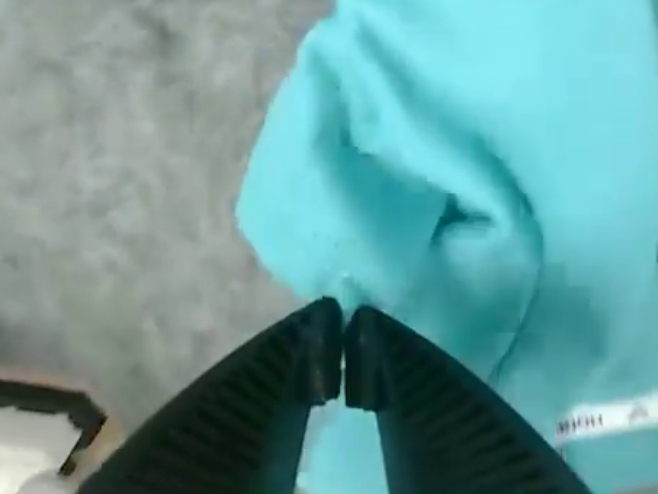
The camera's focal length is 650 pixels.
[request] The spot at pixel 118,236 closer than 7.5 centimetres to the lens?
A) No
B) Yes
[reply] A) No
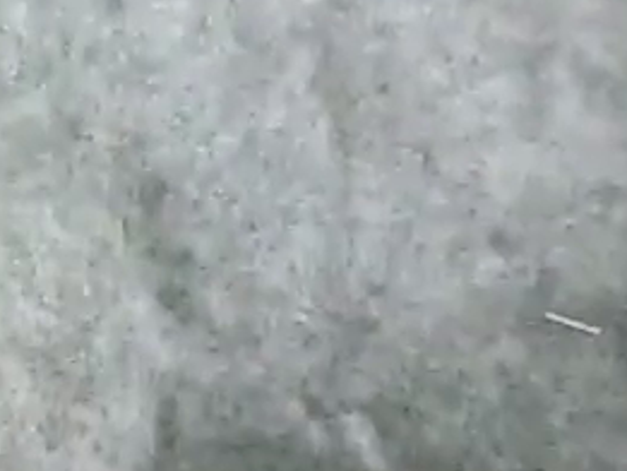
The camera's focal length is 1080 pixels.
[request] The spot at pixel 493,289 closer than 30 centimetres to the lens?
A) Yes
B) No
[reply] A) Yes
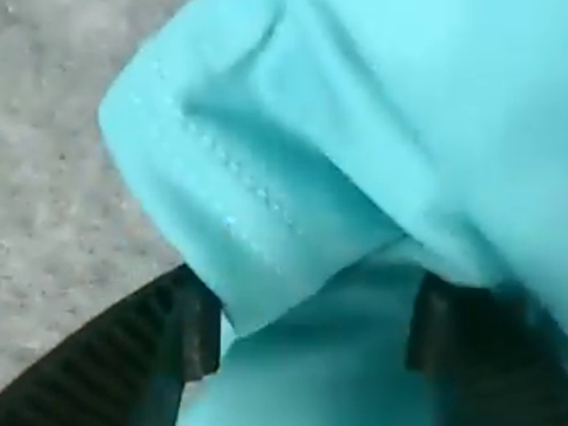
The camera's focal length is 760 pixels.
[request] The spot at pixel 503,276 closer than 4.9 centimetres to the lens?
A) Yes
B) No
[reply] B) No
